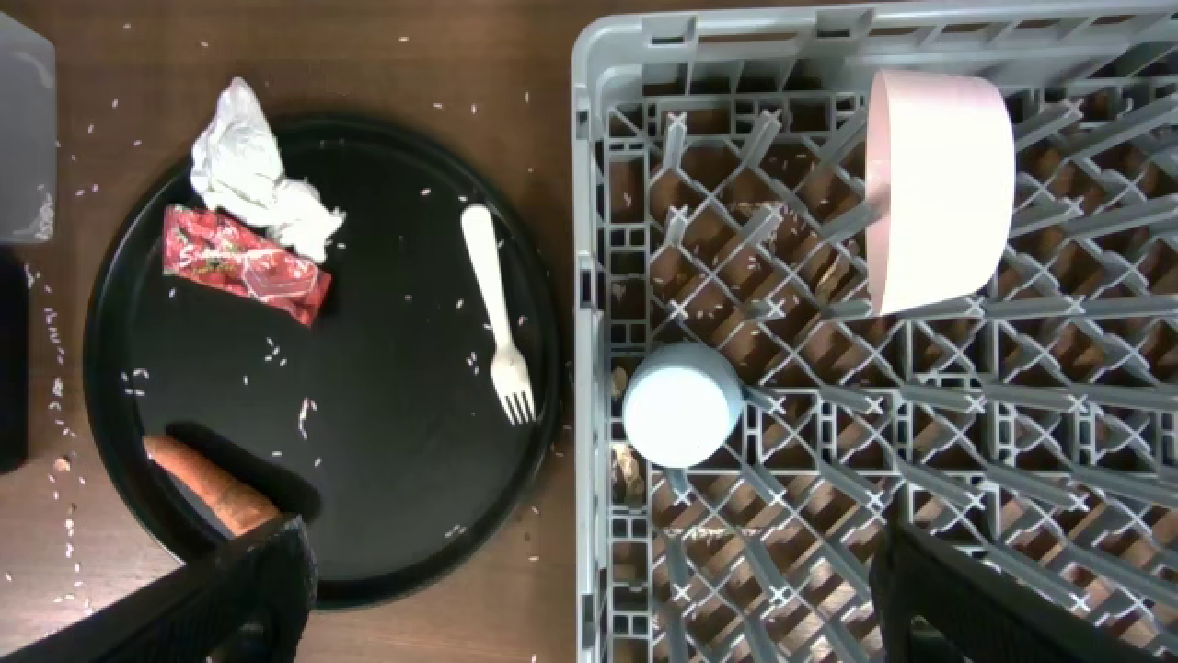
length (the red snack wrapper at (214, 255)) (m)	0.133
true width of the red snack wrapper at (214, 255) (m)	0.049
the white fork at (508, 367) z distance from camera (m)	0.420
